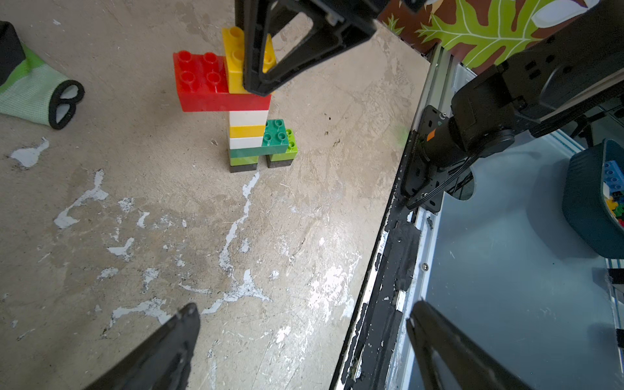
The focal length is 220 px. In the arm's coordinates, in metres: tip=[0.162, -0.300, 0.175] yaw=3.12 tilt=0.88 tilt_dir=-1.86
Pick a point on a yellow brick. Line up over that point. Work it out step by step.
Yellow brick: pixel (239, 132)
Going straight down, the gripper lands at: (264, 295)
Offset right in the picture ≈ -0.042 m
Offset up in the picture ≈ 0.128 m
Picture right, in the arm's axes = (cos(yaw), sin(yaw)) = (cos(3.12), sin(3.12)) = (-1.000, 0.022)
Picture up, in the arm's axes = (-sin(yaw), cos(yaw)) = (-0.022, -1.000)
Move = offset right × picture right + offset up × picture up = -0.042 × (-1.000, 0.022) + 0.128 × (-0.022, -1.000) = (0.039, -0.129) m
Goal = tip + move = (0.162, -0.300) + (0.039, -0.129) = (0.201, -0.429) m
Length of the move = √(0.039² + (-0.129)²) = 0.135 m
Lined up to begin with (within 0.02 m)? 0.135 ≥ 0.02, so no
